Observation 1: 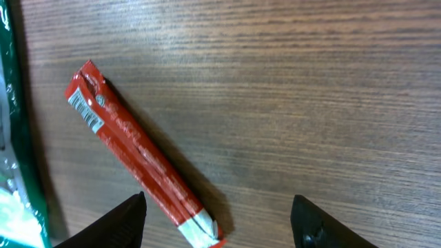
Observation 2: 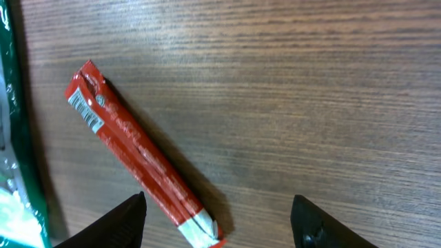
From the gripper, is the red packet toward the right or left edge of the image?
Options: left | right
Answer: left
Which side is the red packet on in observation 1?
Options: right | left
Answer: left
